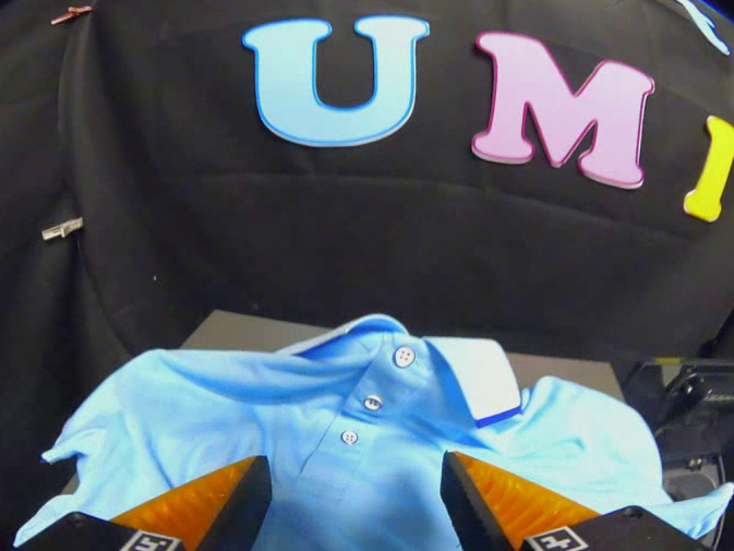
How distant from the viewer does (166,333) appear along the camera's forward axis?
80.5 cm

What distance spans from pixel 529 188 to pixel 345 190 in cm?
36.1

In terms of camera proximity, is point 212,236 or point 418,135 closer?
point 418,135

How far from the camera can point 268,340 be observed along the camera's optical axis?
309 millimetres

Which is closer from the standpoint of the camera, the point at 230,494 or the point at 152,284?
the point at 230,494

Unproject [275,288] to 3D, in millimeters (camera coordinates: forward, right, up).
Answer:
(782, -205, -31)

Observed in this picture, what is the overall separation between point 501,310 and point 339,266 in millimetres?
384

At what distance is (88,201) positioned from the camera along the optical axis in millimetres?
586

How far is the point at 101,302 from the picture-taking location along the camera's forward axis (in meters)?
0.67

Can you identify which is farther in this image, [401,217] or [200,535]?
[401,217]

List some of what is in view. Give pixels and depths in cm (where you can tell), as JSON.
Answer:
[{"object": "tabletop", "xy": [242, 331], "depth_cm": 32.4}, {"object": "light-blue polo shirt", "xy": [351, 518]}]

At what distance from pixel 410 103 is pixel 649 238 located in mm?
630

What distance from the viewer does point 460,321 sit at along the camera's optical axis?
31.70 inches

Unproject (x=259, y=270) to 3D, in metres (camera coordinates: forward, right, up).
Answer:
(0.759, -0.235, 0.017)

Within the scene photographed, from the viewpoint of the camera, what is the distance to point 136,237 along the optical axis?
68.6 centimetres

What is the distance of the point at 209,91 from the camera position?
55.0cm

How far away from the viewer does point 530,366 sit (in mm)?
276

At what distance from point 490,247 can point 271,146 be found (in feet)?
1.60
